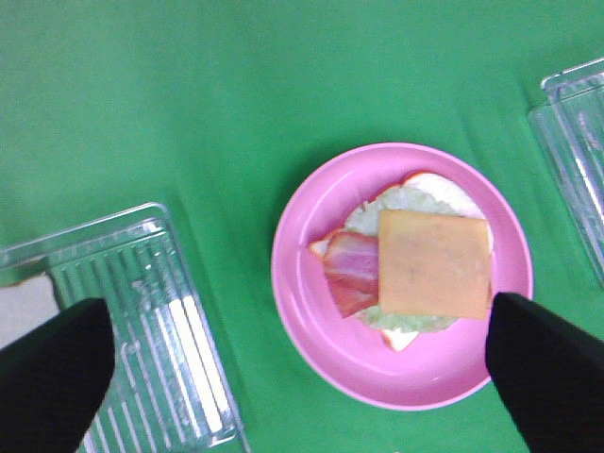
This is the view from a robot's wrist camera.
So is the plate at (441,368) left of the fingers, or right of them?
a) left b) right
b
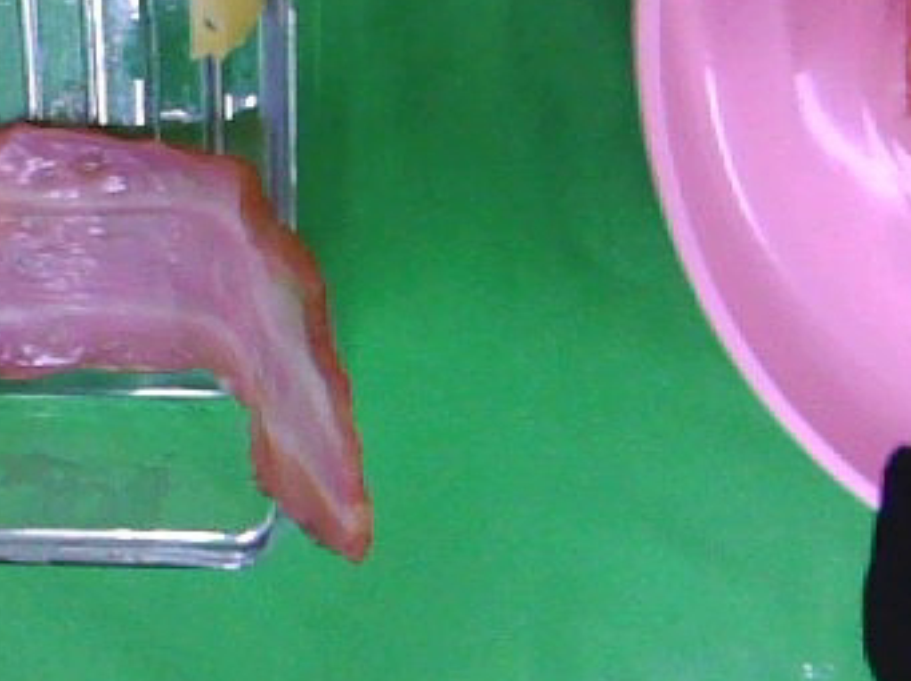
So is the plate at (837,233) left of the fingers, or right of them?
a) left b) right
b
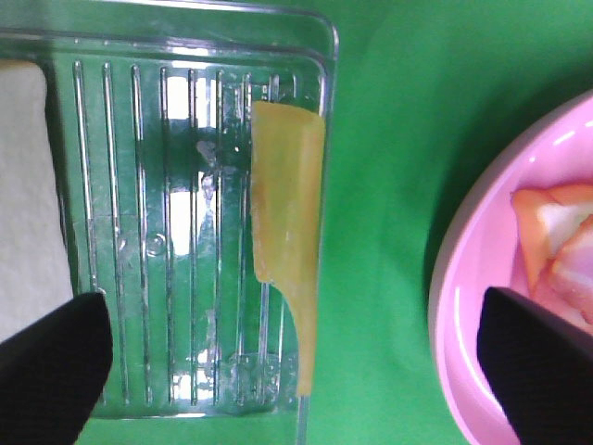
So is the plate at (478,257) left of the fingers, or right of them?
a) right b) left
a
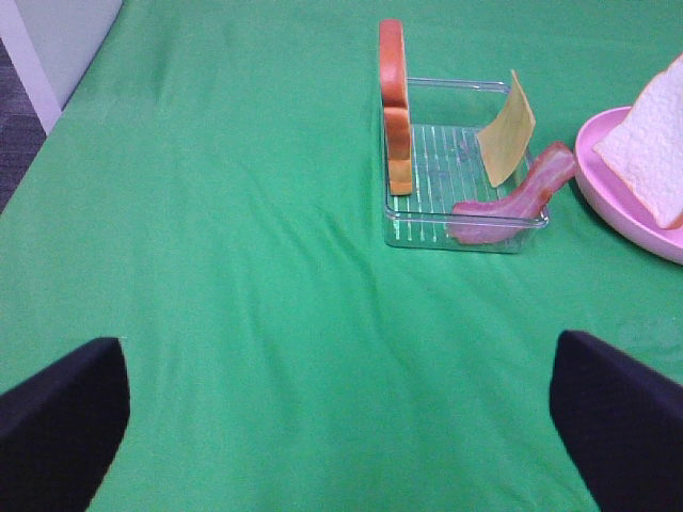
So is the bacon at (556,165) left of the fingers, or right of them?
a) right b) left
a
